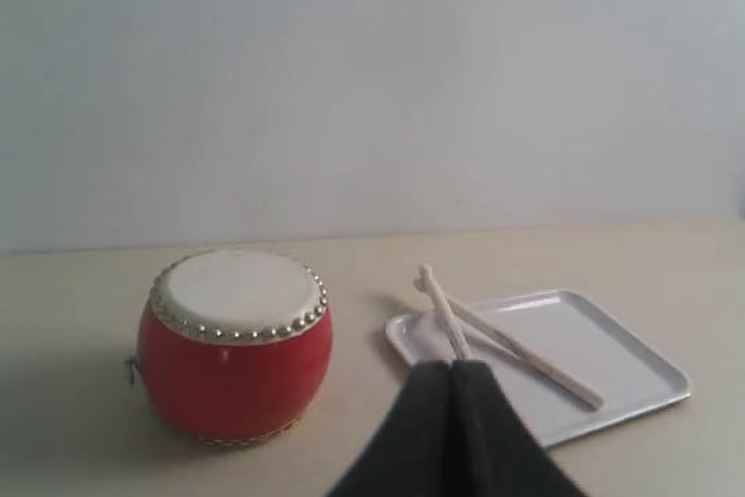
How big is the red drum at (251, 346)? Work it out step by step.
Real size: about 13.3 cm
Edges: (138, 346), (331, 346)
Size in the image = 331 - 138 = 193 px
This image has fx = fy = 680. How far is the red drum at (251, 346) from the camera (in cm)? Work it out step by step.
Distance from the camera = focal length * real size / size in the image = 680 * 13.3 / 193 = 46.9 cm
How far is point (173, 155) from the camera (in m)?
0.695
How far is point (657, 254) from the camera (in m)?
0.945
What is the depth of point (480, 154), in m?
0.854
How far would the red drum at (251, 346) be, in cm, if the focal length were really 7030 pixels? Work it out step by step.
Distance from the camera = focal length * real size / size in the image = 7030 * 13.3 / 193 = 484.5 cm
